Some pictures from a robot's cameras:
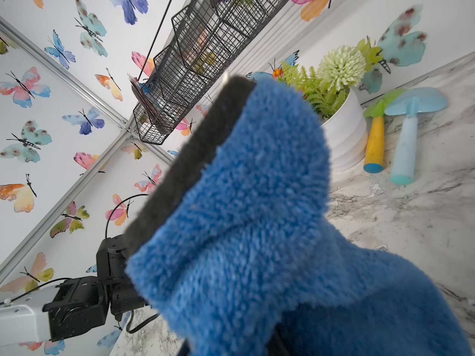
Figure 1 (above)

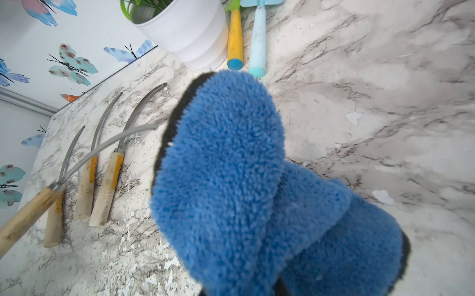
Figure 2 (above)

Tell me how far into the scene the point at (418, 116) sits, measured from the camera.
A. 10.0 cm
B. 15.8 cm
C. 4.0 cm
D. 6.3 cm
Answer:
B
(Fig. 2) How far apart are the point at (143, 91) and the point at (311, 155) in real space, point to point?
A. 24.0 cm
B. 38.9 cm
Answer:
B
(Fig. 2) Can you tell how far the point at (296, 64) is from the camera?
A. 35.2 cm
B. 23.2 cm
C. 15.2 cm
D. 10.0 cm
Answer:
B
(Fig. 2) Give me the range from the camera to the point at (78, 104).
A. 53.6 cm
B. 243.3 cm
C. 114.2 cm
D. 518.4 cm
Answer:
A
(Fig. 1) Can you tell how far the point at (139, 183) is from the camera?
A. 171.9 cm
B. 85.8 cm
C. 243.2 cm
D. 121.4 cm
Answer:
B
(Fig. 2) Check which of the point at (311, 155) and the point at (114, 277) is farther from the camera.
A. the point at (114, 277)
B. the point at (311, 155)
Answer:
A
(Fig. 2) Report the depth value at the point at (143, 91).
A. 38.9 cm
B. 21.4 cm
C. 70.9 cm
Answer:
A
